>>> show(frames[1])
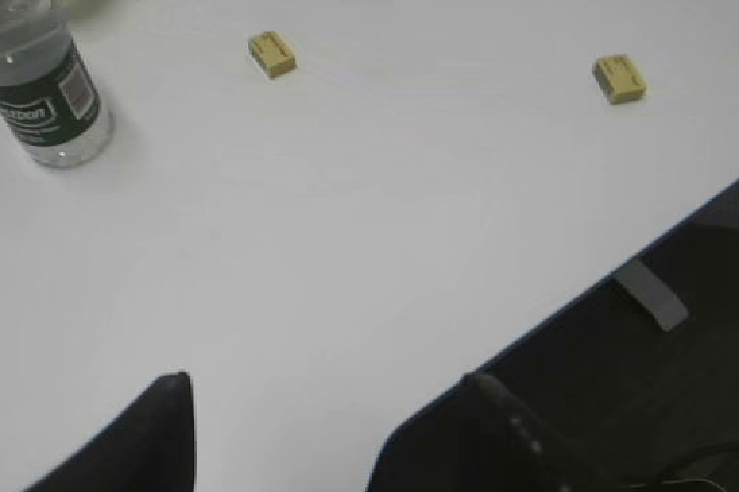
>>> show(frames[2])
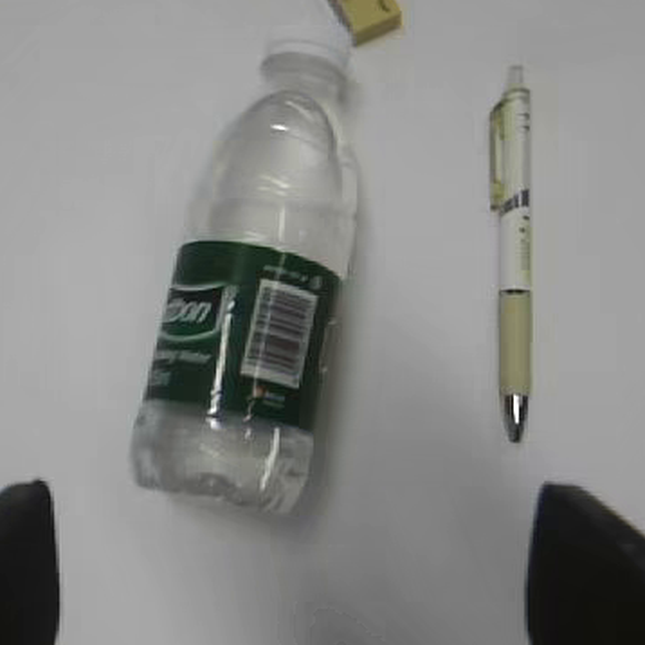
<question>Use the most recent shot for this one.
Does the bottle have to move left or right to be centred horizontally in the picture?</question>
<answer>Right.</answer>
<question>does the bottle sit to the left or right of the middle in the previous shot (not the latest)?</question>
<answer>Left.</answer>
